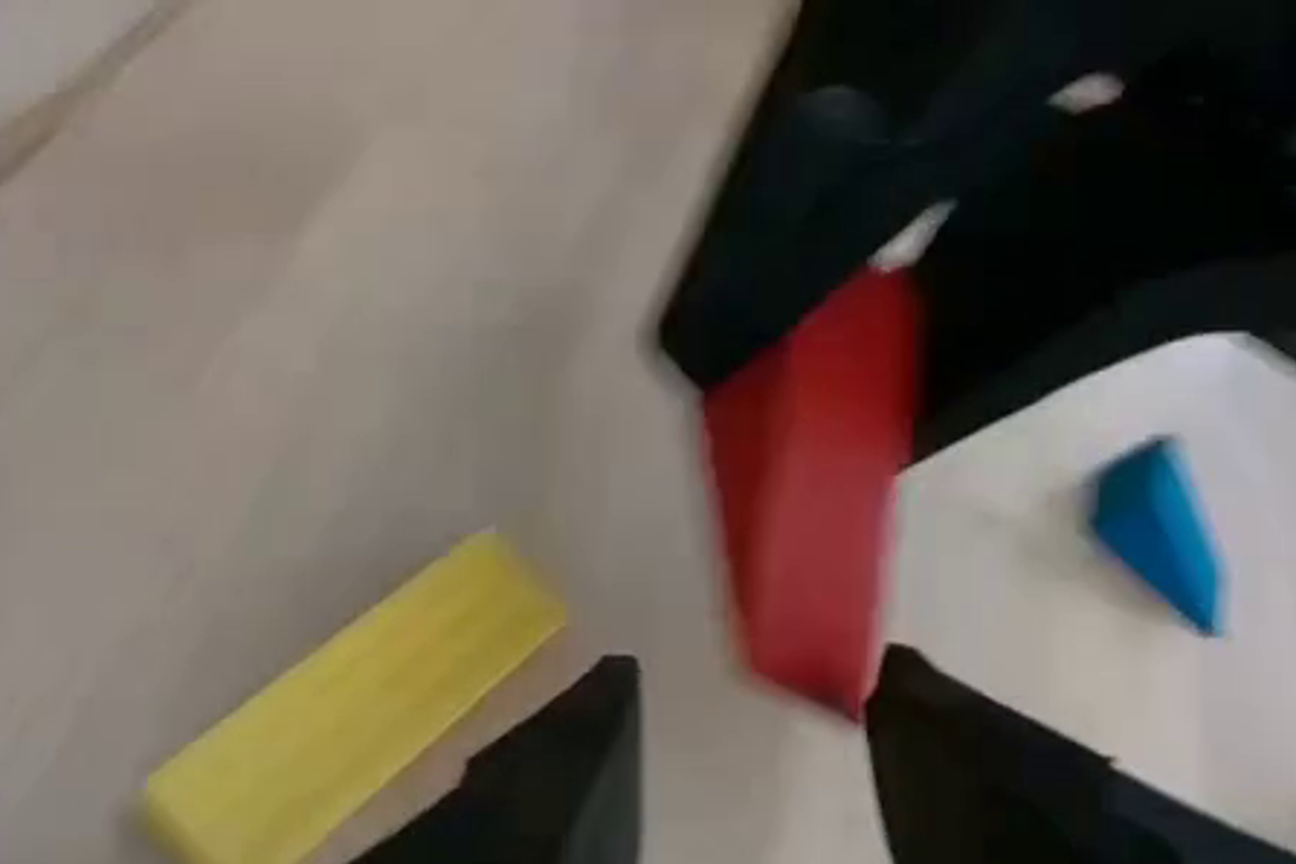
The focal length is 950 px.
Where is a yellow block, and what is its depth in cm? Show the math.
Location: (273, 778)
Edges: (181, 853), (535, 581)
Apparent span = √((535 - 181)² + (853 - 581)²) = 446 px
True span ≈ 7.3 cm
Distance = focal length × true span / apparent span = 950 × 7.3 / 446 = 15.5 cm
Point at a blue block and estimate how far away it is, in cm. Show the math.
Location: (1152, 523)
Edges: (1124, 457), (1183, 615)
Apparent span = √((1183 - 1124)² + (615 - 457)²) = 169 px
True span ≈ 5.4 cm
Distance = focal length × true span / apparent span = 950 × 5.4 / 169 = 30.4 cm
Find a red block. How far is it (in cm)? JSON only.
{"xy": [810, 418], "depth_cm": 11.3}
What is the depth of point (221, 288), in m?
0.189
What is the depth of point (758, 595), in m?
0.102
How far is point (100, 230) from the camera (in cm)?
18.1
